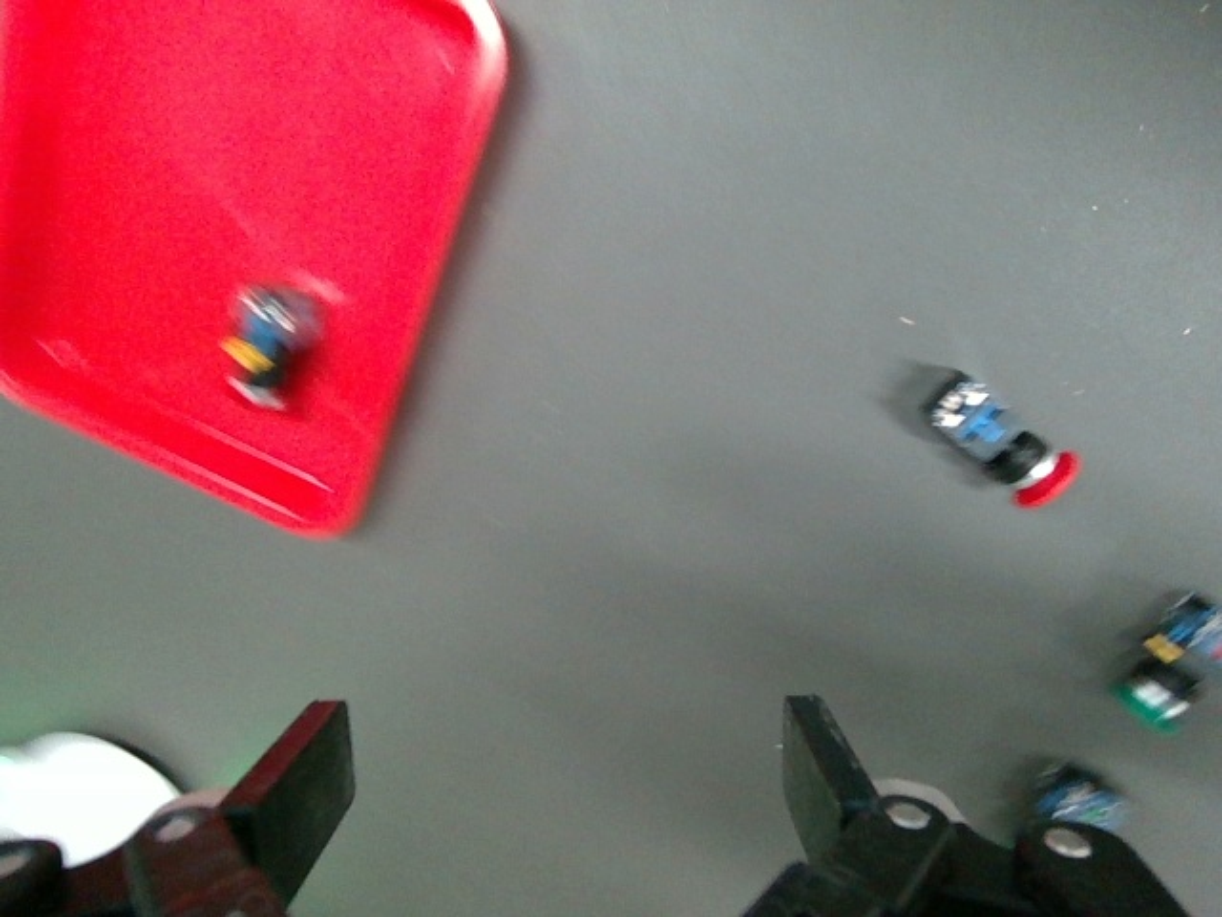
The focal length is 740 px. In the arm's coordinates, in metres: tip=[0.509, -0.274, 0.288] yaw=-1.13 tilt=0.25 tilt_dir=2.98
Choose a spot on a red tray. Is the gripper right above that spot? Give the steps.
Red tray: at (201, 148)
Going straight down, the gripper lands at: (669, 427)
Gap right in the image ≈ -0.273 m
Gap up in the image ≈ 0.166 m
Image right, in the arm's axes = (cos(yaw), sin(yaw)) = (cos(-1.13), sin(-1.13)) = (0.427, -0.904)
Image up, in the arm's axes = (-sin(yaw), cos(yaw)) = (0.904, 0.427)
Move = gap right * image right + gap up * image up = -0.273 * (0.427, -0.904) + 0.166 * (0.904, 0.427) = (0.033, 0.318) m
Goal = tip + move = (0.509, -0.274) + (0.033, 0.318) = (0.542, 0.044) m
Length of the move = sqrt(0.033^2 + 0.318^2) = 0.320 m
Lined up (within 0.02 m)? 0.320 >= 0.02, so no
